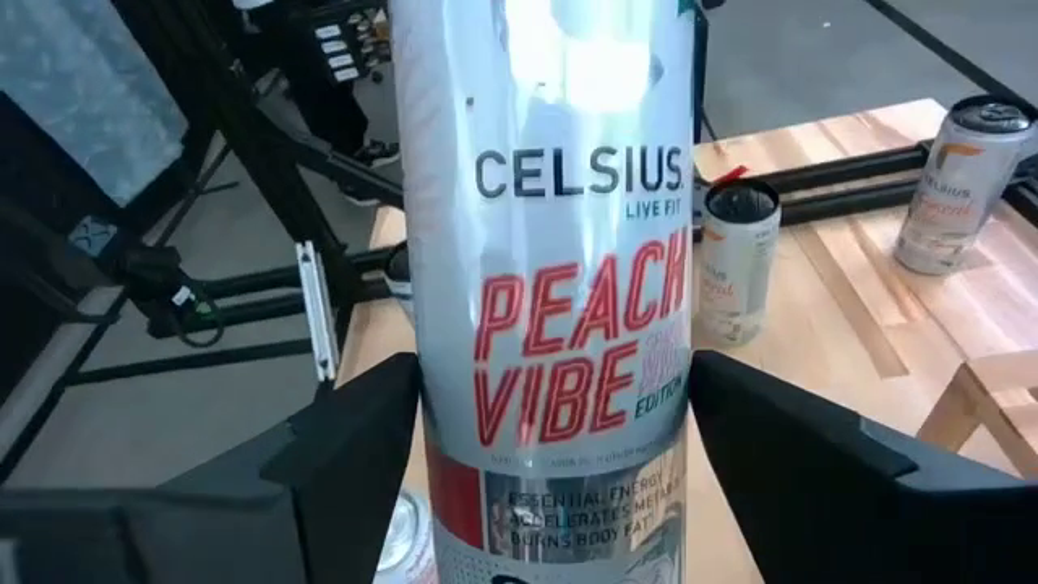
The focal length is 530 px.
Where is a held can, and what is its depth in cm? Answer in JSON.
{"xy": [560, 309], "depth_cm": 8.5}
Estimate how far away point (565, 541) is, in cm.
9.4
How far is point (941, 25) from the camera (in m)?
2.316
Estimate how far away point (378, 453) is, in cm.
8.2
